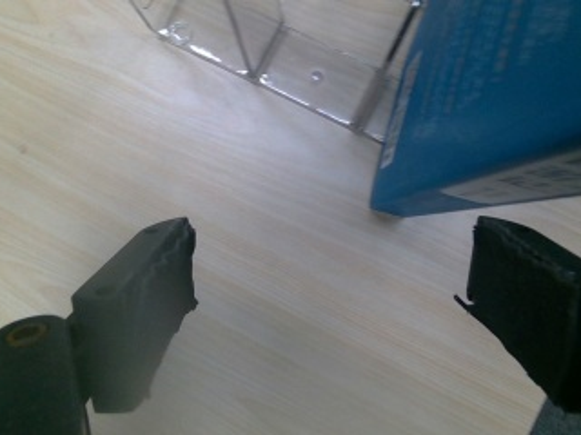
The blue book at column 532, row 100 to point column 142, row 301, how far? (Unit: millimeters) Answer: approximately 95 millimeters
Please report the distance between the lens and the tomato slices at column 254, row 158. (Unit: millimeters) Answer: can't see any tomato slices
